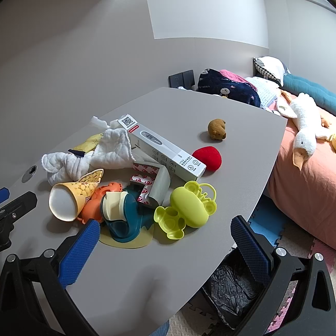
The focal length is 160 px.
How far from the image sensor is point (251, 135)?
0.305 m

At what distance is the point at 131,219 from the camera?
181 mm

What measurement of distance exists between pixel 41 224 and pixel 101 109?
39.8cm

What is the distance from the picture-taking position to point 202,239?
6.81 inches

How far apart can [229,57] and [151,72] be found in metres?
0.749

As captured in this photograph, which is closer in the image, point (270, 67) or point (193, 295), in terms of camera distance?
point (193, 295)

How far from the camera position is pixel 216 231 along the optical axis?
0.582 feet

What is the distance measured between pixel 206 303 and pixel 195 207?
781 millimetres

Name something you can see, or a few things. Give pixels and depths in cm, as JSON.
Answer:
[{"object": "long thermometer box", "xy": [164, 152], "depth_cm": 23.5}, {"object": "orange toy", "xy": [92, 210], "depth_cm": 18.4}, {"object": "green frog case", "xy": [187, 206], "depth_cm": 17.4}, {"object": "teal holder", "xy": [122, 219], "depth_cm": 17.4}, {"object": "brown plush", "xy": [217, 129], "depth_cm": 29.0}, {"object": "red sponge", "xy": [208, 157], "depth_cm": 24.2}]

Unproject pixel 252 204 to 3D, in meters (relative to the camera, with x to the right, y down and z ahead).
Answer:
(0.118, 0.050, 0.195)

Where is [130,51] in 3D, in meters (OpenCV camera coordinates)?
(-0.129, -0.405, 0.433)

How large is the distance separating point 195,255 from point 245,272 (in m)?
0.779

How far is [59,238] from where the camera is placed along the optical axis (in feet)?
0.613

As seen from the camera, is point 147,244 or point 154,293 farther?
point 147,244

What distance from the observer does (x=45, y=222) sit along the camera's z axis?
8.23 inches

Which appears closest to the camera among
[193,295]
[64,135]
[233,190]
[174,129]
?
[193,295]

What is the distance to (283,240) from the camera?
2.418ft

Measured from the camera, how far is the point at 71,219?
0.174m
